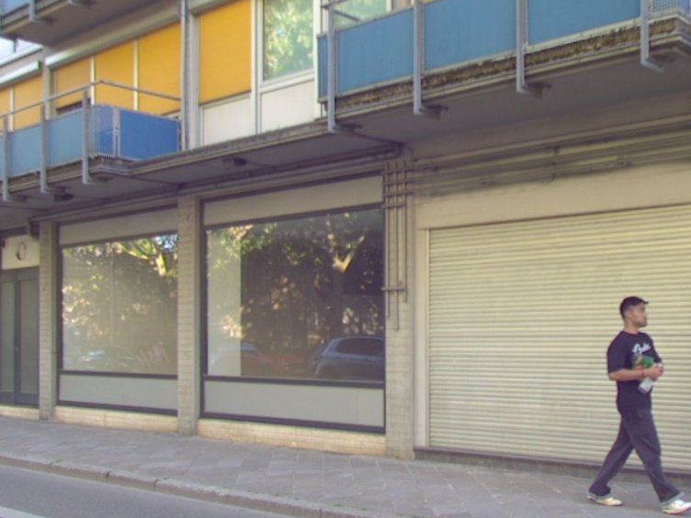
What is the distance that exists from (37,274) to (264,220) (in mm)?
6096

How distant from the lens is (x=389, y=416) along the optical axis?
10.5 m

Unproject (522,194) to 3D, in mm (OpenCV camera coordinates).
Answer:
(1851, -649, 9575)

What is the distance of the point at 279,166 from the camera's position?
11.9 metres

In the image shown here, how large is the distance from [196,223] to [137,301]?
445cm

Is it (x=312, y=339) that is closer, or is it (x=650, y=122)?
(x=650, y=122)

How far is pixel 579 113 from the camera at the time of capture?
29.8ft

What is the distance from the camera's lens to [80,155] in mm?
12719

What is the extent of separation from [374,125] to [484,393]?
3.01 meters

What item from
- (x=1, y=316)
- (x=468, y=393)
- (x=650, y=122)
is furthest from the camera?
(x=1, y=316)

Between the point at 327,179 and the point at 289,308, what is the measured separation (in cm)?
868

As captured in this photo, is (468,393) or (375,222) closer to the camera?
(468,393)

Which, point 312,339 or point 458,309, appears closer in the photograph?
point 458,309

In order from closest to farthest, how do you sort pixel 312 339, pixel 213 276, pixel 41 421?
pixel 213 276, pixel 41 421, pixel 312 339

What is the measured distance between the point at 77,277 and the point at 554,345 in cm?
979

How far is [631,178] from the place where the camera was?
8.74 metres

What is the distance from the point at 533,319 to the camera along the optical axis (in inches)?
371

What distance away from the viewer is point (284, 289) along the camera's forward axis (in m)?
19.9

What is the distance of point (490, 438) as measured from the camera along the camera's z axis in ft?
31.8

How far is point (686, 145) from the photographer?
839 centimetres

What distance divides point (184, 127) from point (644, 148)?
276 inches

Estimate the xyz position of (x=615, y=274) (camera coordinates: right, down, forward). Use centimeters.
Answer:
(263, 15, 881)

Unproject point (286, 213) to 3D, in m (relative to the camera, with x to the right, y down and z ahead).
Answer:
(-0.76, -0.56, 12.03)
